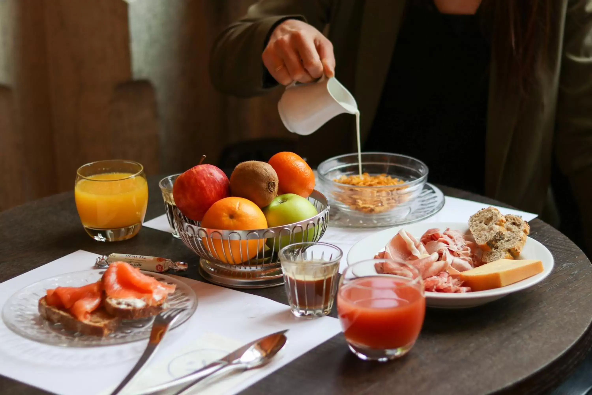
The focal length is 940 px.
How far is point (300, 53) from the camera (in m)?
1.34
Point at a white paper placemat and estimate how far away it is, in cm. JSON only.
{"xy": [357, 234], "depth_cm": 127.0}
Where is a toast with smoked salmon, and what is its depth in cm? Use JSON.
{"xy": [106, 301], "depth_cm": 100.4}
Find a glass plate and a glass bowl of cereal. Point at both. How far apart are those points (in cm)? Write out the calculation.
Glass plate: at (415, 213), depth ~ 133.8 cm
Glass bowl of cereal: at (373, 184), depth ~ 135.6 cm
Offset across the image ~ 7.2 cm
Depth offset = 135.6 - 133.8 = 1.8 cm
Straight-line distance = sqrt(offset across the image**2 + depth offset**2) = sqrt(7.2**2 + 1.8**2) = 7.4 cm
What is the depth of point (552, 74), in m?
1.62
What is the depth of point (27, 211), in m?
1.36
